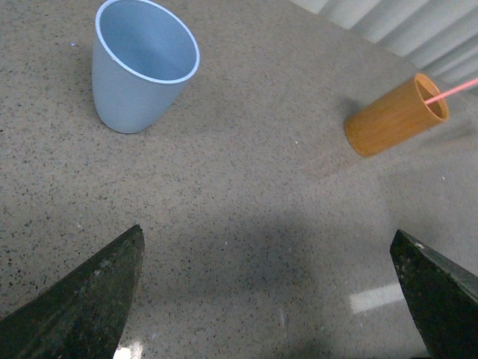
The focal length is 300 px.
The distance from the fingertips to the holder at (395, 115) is 41.0 centimetres.
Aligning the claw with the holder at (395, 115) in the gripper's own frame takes 21.7 centimetres to the right and 6.0 centimetres down.
